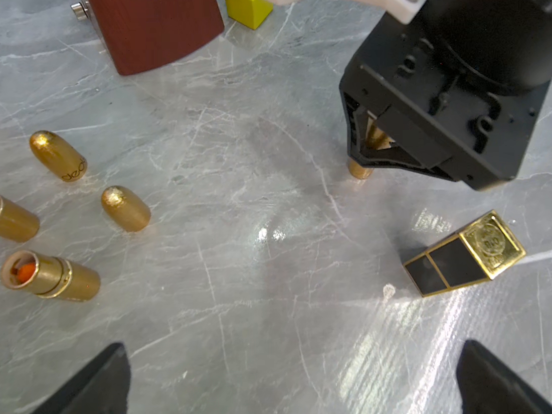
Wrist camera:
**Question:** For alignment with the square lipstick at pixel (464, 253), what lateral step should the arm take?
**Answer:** For the square lipstick at pixel (464, 253): 78 mm to the right.

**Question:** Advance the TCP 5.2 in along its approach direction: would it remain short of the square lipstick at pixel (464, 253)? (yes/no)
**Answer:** no

